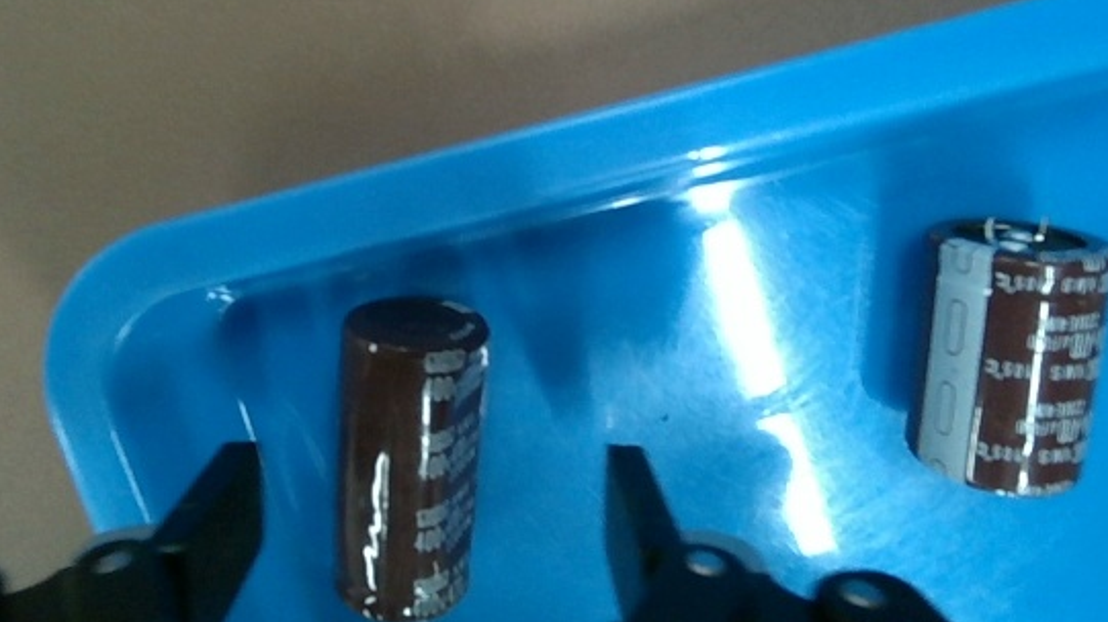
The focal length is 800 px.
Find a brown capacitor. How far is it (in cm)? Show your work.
Position in the image: (416, 461)
Endpoints: (338, 459), (478, 462)
Size in pixels = √((478 - 338)² + (462 - 459)²) = 140 px
Real size ≈ 2.8 cm
Depth = focal length · real size / size in pixels = 800 · 2.8 / 140 = 16.0 cm
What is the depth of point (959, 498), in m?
0.17
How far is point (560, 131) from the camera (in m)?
0.14
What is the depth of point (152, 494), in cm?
16.2
